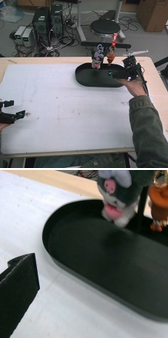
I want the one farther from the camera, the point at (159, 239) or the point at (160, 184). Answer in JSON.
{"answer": "point at (159, 239)"}

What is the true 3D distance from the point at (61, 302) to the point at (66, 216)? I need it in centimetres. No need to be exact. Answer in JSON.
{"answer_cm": 18}

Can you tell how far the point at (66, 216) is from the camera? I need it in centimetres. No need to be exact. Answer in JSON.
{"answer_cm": 34}

